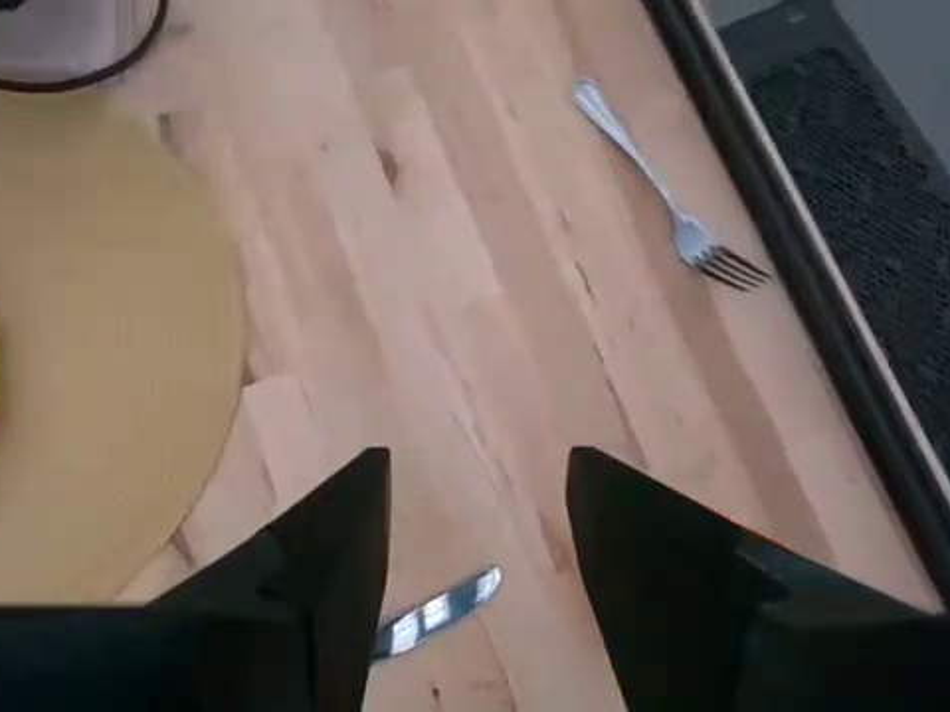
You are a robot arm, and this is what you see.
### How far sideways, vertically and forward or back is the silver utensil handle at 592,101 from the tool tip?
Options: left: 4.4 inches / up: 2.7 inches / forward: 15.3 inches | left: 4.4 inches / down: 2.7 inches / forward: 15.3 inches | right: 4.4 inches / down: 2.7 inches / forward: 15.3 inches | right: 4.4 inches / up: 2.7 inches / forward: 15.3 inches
right: 4.4 inches / up: 2.7 inches / forward: 15.3 inches

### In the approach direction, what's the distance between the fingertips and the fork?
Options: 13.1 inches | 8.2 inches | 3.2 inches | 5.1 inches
13.1 inches

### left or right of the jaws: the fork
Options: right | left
right

